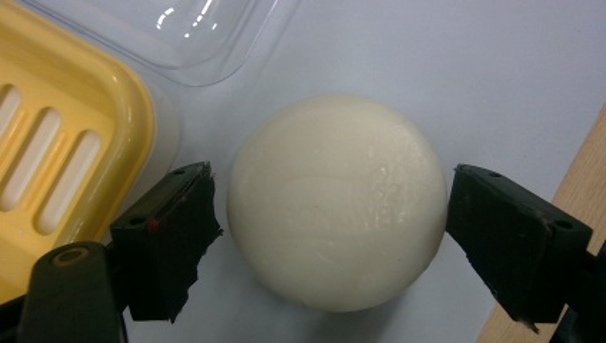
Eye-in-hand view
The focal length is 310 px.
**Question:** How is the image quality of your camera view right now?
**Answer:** The view is reasonably clear but a little soft and grainy, with some glare on shiny surfaces.

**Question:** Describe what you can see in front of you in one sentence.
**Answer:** A round, off-white bar of soap sits between two black gripper fingers over a pale surface, with a yellow slotted dish and a clear plastic container nearby.

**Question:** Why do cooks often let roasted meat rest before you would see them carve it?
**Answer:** Resting helps the meat keep more of its juices when it is cut.

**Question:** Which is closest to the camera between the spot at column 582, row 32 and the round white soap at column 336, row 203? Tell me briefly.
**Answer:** Pretty sure it's the round white soap at column 336, row 203.

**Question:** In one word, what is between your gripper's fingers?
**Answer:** Soap

